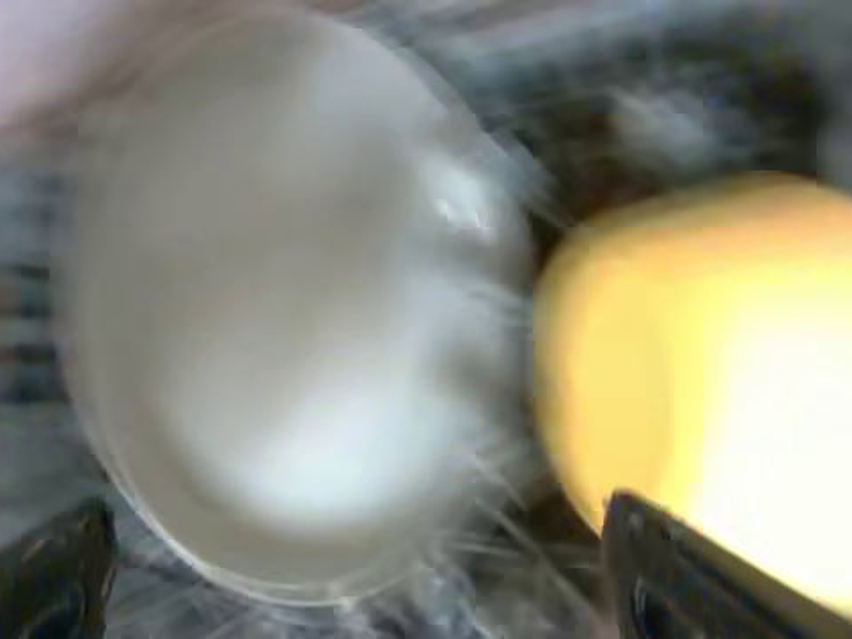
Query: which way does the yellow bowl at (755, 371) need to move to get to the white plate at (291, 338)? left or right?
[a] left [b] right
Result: a
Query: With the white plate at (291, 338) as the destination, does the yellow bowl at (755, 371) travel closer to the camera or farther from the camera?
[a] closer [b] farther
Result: b
